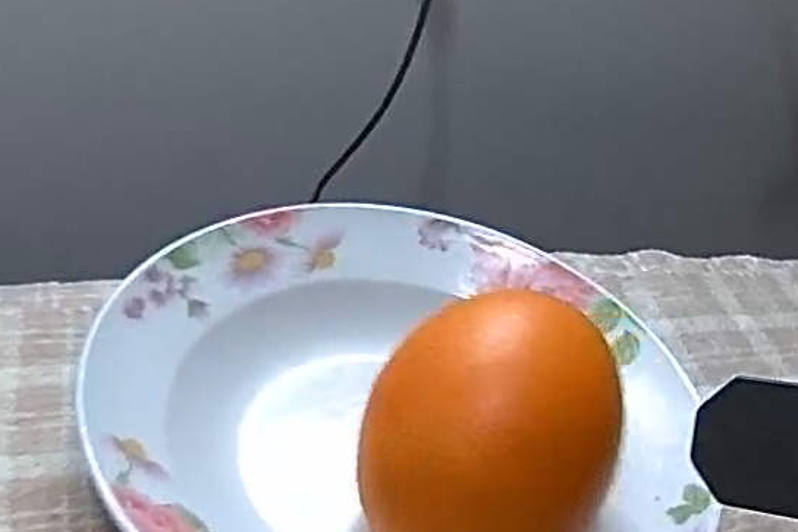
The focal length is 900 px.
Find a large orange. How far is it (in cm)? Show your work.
Location: (496, 412)
Opposite edges: (368, 400), (609, 480)
Span in pixels = √((609 − 368)² + (480 − 400)²) = 254 px
Physical span ≈ 5.8 cm
Distance = focal length × physical span ÷ span in pixels = 900 × 5.8 ÷ 254 = 20.6 cm
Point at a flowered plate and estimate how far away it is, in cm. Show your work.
Location: (228, 372)
Opposite edges: (78, 381), (714, 508)
Span in pixels = √((714 − 78)² + (508 − 381)²) = 649 px
Physical span ≈ 17.1 cm
Distance = focal length × physical span ÷ span in pixels = 900 × 17.1 ÷ 649 = 23.7 cm
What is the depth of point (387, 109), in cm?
46.8
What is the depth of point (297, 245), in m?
0.292
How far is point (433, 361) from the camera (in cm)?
20.0
